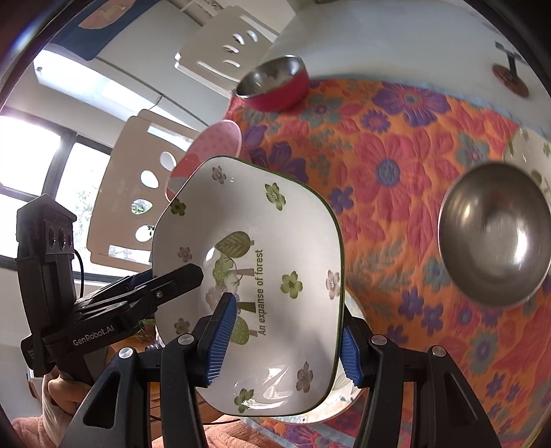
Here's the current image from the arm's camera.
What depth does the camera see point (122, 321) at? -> Approximately 3.5 inches
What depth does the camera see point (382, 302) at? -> Approximately 7.5 inches
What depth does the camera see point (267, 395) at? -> Approximately 4.9 inches
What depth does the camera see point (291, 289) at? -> Approximately 5.2 inches
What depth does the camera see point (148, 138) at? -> Approximately 14.7 inches
